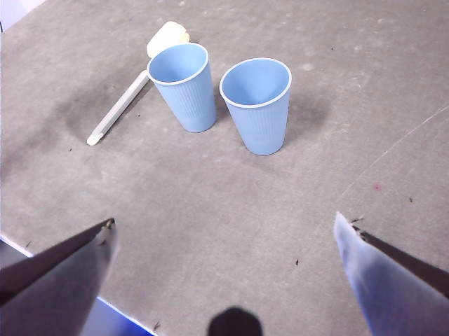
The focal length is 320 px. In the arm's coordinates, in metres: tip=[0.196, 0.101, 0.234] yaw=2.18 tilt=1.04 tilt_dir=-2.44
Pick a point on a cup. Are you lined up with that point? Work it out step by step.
Cup: pixel (255, 87)
Going straight down, the gripper lands at: (261, 335)
Offset right in the picture ≈ 0.011 m
Offset up in the picture ≈ 0.271 m
Picture right, in the arm's axes = (cos(yaw), sin(yaw)) = (cos(2.18), sin(2.18)) = (-0.572, 0.820)
Picture up, in the arm's axes = (-sin(yaw), cos(yaw)) = (-0.820, -0.572)
Move = offset right * picture right + offset up * picture up = 0.011 * (-0.572, 0.820) + 0.271 * (-0.820, -0.572) = (-0.229, -0.146) m
Target = tip + move = (0.196, 0.101) + (-0.229, -0.146) = (-0.033, -0.045) m
Length of the move = sqrt((-0.229)^2 + (-0.146)^2) = 0.272 m
Lined up (within 0.02 m)? 0.272 >= 0.02, so no
